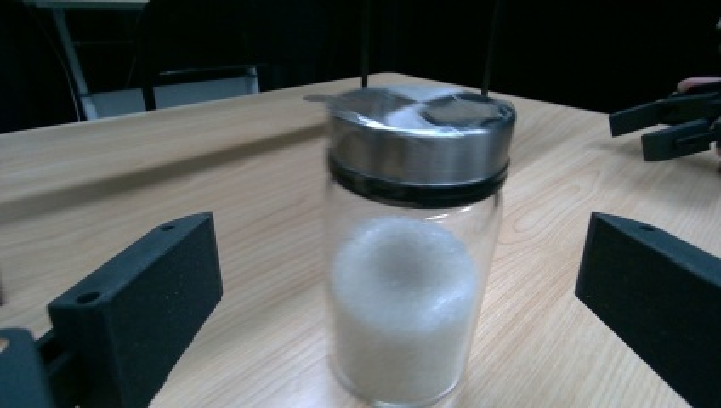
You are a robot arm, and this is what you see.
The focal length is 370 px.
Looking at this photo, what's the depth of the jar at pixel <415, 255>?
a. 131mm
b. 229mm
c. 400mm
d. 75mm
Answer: a. 131mm
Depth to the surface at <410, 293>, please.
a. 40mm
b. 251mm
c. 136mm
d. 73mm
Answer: c. 136mm
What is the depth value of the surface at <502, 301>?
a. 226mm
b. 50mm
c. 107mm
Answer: a. 226mm
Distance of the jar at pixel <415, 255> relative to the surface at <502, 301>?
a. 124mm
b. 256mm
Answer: a. 124mm
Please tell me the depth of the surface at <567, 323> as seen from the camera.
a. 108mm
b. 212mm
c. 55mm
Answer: b. 212mm
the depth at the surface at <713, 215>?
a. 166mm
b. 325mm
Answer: b. 325mm
